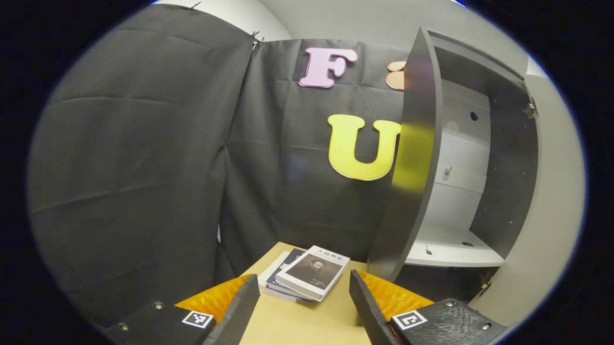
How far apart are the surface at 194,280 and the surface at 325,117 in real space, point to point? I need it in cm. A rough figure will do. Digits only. 47
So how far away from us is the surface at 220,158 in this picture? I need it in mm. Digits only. 333
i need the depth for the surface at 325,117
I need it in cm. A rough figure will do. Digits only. 31
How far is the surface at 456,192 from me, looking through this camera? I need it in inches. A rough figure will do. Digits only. 7
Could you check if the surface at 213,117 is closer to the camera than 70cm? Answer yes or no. yes
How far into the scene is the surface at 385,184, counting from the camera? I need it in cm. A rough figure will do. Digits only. 28
